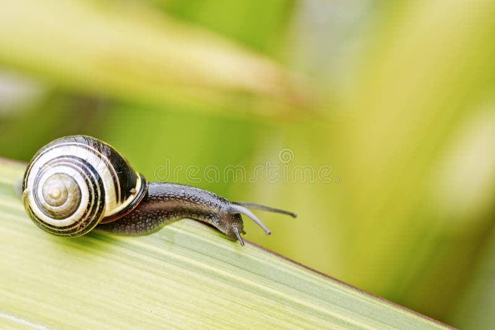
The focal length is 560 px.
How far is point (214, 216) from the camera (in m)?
0.100
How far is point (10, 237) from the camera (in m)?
0.088
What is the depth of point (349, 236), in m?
0.117
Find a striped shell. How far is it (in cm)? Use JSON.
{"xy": [79, 186], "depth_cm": 9.5}
